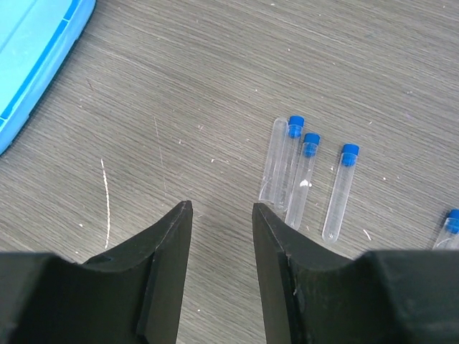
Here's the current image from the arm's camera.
Operator: how far ahead of the gripper tips is the blue tray seen at (36, 57) along its axis
(in cm) Digits only.
Robot: 17.9
Operator: To get my fingers lined up with the blue tray seen at (36, 57), which way and how far do I move sideways? (in cm)
Robot: left: 18.2
